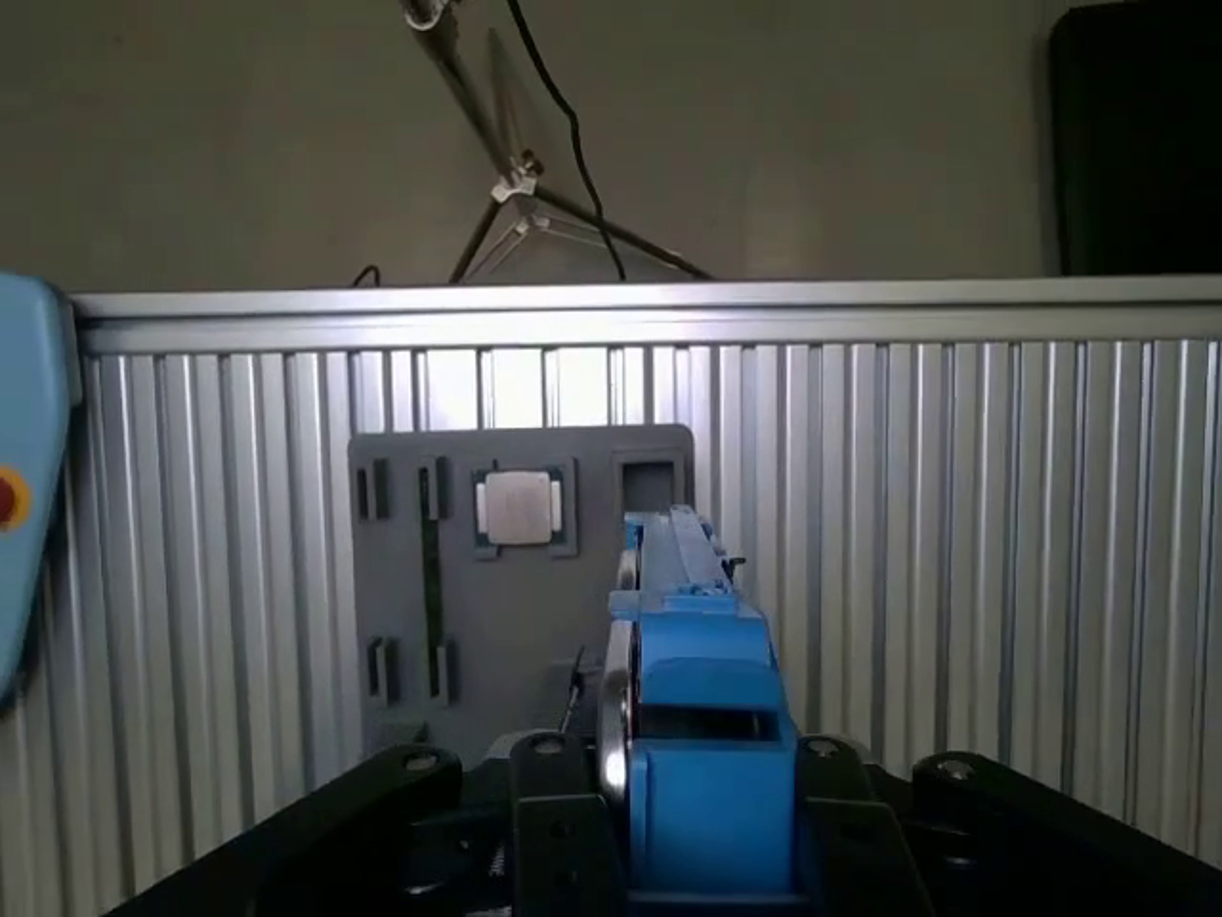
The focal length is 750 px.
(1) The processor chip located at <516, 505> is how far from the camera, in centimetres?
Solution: 43.5 centimetres
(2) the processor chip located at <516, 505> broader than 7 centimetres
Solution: no
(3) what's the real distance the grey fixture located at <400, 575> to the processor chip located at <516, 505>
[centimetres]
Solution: 8.7 centimetres
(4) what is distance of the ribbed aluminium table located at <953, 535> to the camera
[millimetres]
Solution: 456 millimetres
